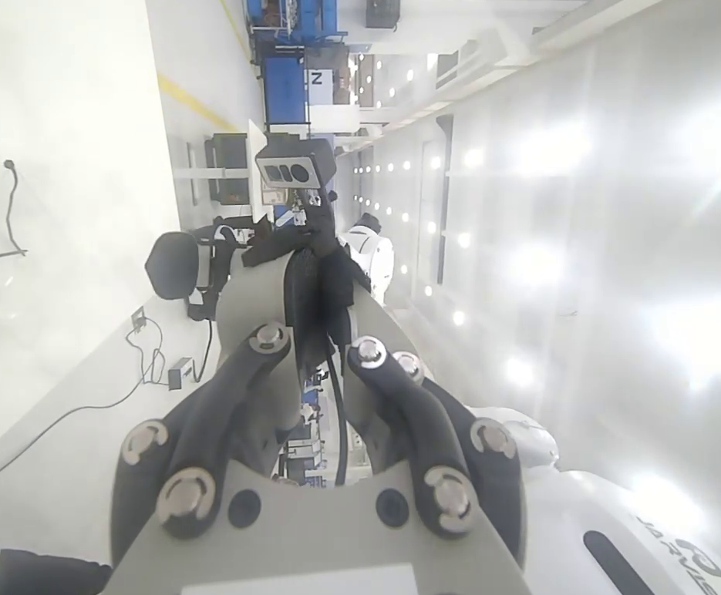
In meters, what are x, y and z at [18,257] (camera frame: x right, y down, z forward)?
(-0.284, -0.034, 0.256)

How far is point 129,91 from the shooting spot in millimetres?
419

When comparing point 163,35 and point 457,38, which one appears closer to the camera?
point 163,35

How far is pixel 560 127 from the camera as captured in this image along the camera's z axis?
4.570 metres

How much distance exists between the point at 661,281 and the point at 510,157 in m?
2.468

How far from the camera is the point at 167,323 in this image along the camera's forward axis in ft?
6.690

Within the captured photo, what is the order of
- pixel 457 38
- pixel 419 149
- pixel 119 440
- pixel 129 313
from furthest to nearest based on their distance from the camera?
pixel 419 149
pixel 457 38
pixel 119 440
pixel 129 313

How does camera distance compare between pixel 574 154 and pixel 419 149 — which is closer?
pixel 574 154

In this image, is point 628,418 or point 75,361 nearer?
point 75,361

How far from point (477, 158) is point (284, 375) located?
20.939ft

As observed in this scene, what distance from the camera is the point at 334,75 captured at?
573.2cm

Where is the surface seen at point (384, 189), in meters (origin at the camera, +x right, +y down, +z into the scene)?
(0.463, -2.264, 6.979)

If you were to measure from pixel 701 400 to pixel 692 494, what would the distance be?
3.093 feet

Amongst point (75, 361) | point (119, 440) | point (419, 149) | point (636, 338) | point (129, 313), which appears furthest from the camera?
point (419, 149)

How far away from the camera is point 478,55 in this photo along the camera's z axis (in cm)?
502.8

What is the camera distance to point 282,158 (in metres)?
0.275

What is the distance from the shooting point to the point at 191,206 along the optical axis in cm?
242.4

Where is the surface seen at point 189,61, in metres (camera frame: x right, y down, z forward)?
(-1.312, -1.812, 2.337)

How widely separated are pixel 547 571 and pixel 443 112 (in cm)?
706.7

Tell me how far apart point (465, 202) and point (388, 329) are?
638.6cm

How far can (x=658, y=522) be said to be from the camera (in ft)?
1.365

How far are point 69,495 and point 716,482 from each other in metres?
5.130

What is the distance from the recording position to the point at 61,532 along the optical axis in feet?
4.006
